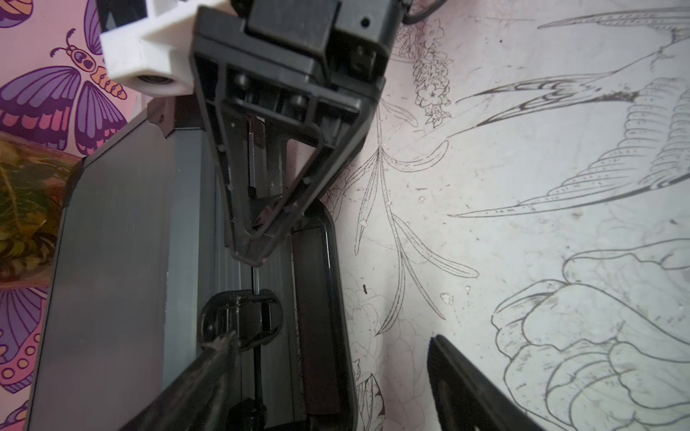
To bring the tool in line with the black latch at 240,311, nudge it left.
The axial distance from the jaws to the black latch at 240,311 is 0.04 metres.
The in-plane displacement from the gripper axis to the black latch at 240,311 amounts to 0.05 metres to the left and 0.02 metres down.
